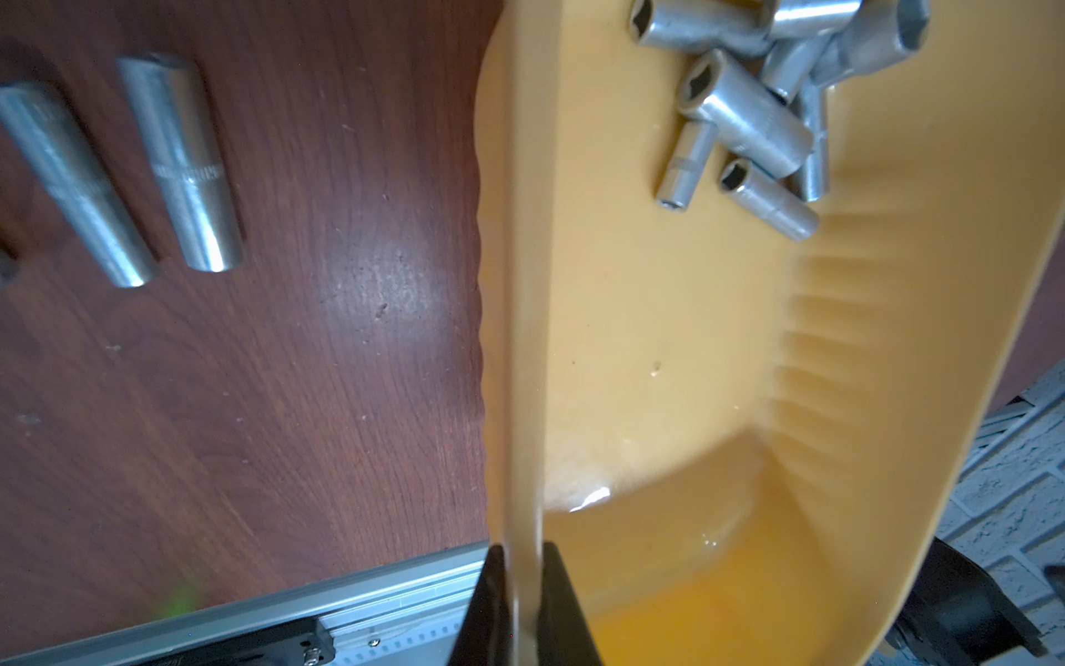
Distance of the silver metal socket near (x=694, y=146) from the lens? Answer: 120 millimetres
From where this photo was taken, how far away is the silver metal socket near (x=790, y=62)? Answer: 113 millimetres
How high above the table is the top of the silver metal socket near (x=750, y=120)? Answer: 26 millimetres
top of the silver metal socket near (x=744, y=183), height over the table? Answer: 26 millimetres
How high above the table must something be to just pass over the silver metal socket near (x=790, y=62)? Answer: 22 millimetres
